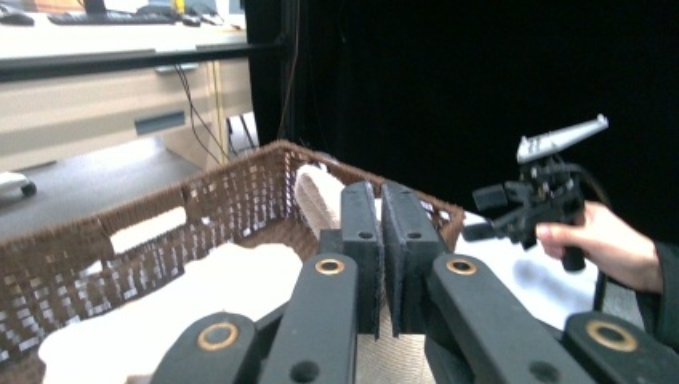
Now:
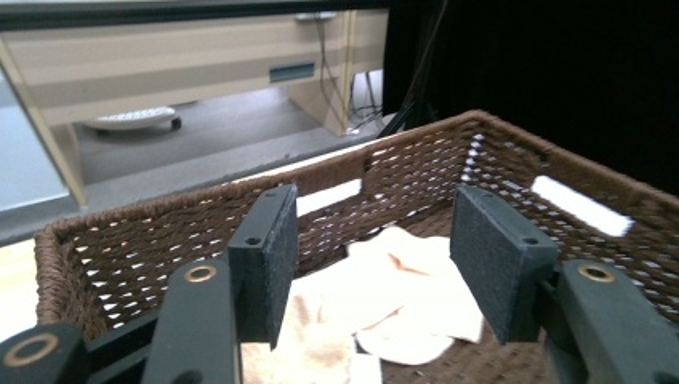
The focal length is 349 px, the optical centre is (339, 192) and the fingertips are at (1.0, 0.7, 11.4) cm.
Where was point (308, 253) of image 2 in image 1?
[144, 281]
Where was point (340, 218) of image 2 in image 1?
[169, 244]
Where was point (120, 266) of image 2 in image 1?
out of view
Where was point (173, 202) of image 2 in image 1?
out of view
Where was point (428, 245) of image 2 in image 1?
[258, 252]
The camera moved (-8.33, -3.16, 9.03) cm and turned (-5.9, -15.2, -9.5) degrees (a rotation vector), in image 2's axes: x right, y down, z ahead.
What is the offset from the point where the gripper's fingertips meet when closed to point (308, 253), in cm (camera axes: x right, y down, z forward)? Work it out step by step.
In image 1: (144, 281)
Lens distortion: small
Corrected for the turn = (144, 281) rotated by (5.9, 15.2, 9.5) degrees = (246, 214)
Shift in x = 246 - 308 = -62 px
Pixels from centre = 246 - 339 = -93 px
Depth = (focal length * move right - pixels from centre * move ahead) / shift = (349 * (-8.33) - (-93) * 9.03) / (-62) = (-2907.17 - (-839.79)) / (-62) = -2067.38 / (-62) = 33.3 cm
Right of the camera = (x - centre x) * depth / focal length = (308 - 339) * 33.3 / 349 = -3.0 cm
Down from the camera = (y - centre y) * depth / focal length = (253 - 192) * 33.3 / 349 = 5.8 cm
Offset = (right, down, depth) - fingertips = (-3.0, 5.8, 33.3) - (1.0, 0.7, 11.4) = (-4.0, 5.1, 21.9) cm
Between the fingers? no
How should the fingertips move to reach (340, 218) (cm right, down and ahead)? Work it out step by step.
In image 1: (169, 244)
Lens distortion: small
Corrected for the turn = (169, 244) rotated by (5.9, 15.2, 9.5) degrees = (270, 186)
Shift in x = 270 - 340 = -70 px
Pixels from centre = 270 - 339 = -69 px
Depth = (focal length * move right - pixels from centre * move ahead) / shift = (349 * (-8.33) - (-69) * 9.03) / (-70) = (-2907.17 - (-623.07)) / (-70) = -2284.1 / (-70) = 32.6 cm
Right of the camera = (x - centre x) * depth / focal length = (340 - 339) * 32.6 / 349 = 0.1 cm
Down from the camera = (y - centre y) * depth / focal length = (218 - 192) * 32.6 / 349 = 2.4 cm
Offset = (right, down, depth) - fingertips = (0.1, 2.4, 32.6) - (1.0, 0.7, 11.4) = (-0.9, 1.7, 21.2) cm
Between the fingers? no
